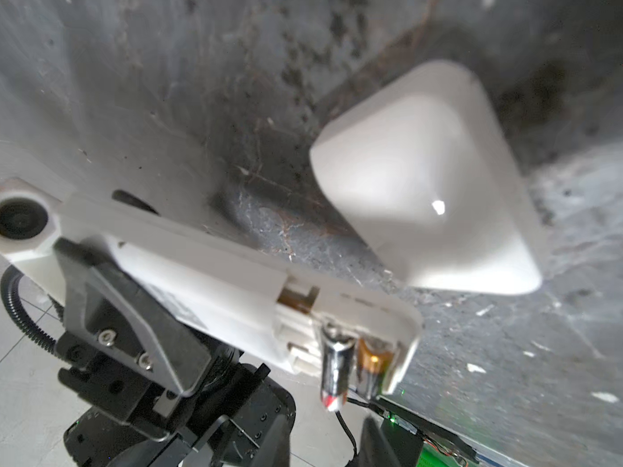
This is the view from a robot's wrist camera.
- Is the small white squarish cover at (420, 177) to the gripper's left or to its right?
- Right.
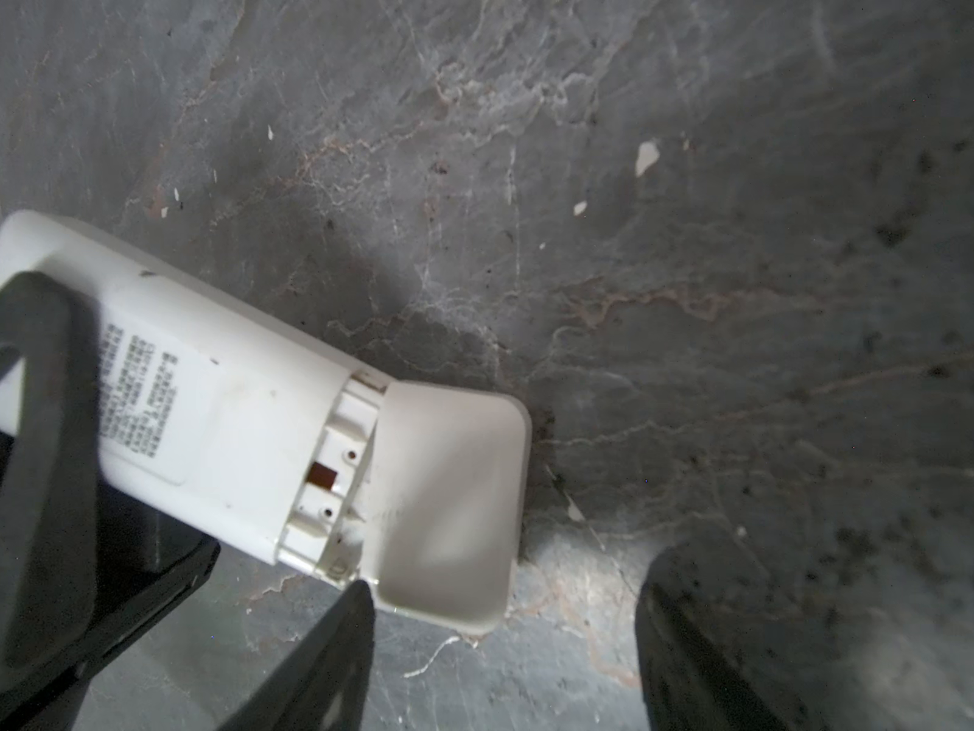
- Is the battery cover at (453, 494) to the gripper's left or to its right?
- Left.
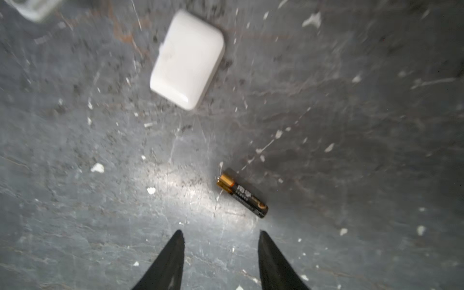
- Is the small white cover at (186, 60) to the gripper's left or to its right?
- Left.
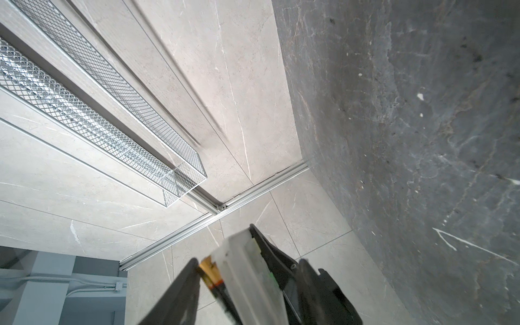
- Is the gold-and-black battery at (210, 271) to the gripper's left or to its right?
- Left.
